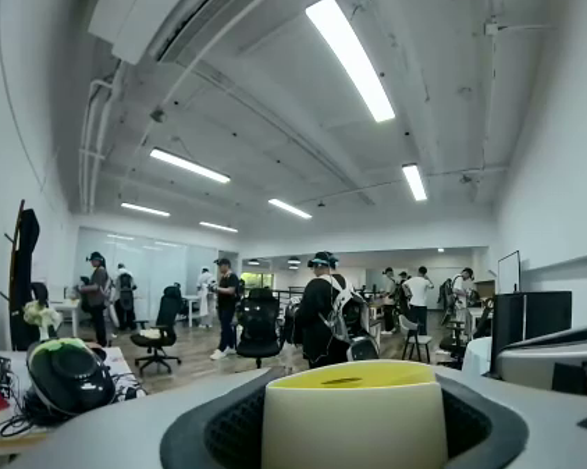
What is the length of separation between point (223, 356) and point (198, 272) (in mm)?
3680

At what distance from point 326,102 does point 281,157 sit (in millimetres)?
1763

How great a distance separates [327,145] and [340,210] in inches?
105.70

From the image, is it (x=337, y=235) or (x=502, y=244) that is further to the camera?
(x=337, y=235)

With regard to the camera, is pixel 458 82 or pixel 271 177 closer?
pixel 458 82

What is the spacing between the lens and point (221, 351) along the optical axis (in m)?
3.33

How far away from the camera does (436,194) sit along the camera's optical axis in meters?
3.87

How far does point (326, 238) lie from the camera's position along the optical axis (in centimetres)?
584.9

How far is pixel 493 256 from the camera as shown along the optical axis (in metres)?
3.07

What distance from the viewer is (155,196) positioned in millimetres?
5903

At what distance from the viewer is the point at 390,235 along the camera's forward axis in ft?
15.50

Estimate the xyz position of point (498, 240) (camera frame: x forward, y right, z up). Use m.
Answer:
(2.897, 3.916, 0.025)

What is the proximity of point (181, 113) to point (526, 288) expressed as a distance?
18.854 ft

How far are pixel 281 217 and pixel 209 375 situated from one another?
4845 millimetres

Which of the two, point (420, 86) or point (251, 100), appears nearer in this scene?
point (420, 86)

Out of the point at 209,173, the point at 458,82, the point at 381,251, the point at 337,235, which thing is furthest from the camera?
the point at 337,235

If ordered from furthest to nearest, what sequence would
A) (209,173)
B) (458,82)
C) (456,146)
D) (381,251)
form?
(381,251) > (209,173) > (456,146) > (458,82)

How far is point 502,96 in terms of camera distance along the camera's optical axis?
1338mm

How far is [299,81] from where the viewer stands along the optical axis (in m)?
2.25

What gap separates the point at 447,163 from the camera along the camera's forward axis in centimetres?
284.4

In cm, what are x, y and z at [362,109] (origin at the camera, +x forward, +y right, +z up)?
(247.4, 80.4, 164.5)

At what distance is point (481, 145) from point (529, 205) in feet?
3.73

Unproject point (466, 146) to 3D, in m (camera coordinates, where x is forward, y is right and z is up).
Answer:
(2.334, 2.390, 1.385)
